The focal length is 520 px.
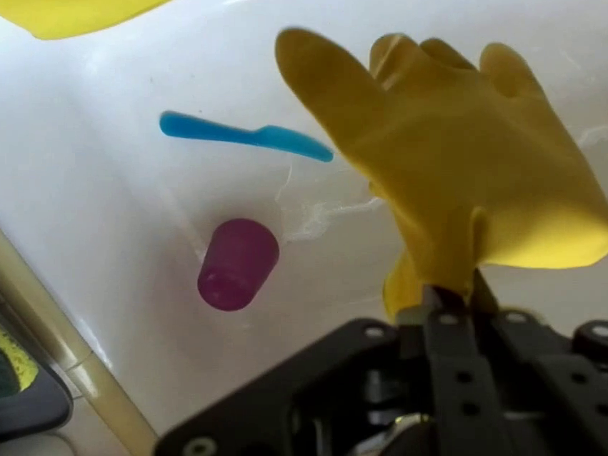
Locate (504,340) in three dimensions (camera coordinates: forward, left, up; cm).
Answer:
(11.4, -4.5, -2.6)

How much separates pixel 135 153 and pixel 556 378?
1.709 feet

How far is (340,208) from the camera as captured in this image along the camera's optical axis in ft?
1.85

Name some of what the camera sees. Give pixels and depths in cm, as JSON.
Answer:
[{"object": "held glove", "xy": [464, 161], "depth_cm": 14.8}]

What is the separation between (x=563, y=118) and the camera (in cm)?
49.2

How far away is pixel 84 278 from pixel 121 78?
0.631ft

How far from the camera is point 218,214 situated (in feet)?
1.92

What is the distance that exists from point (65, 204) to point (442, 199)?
1.386 ft

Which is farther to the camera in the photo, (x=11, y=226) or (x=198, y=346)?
(x=198, y=346)

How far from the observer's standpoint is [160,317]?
1.835ft

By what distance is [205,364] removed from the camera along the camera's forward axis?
23.50 inches

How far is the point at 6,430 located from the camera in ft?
1.46

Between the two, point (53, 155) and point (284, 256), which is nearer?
point (53, 155)

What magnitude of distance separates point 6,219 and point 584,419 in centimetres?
45.8

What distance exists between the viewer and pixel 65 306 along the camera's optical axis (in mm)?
472

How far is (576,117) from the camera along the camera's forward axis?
1.601 feet

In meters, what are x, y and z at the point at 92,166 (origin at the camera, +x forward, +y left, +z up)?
(0.521, 0.199, 0.058)

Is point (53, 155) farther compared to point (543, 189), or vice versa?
point (53, 155)
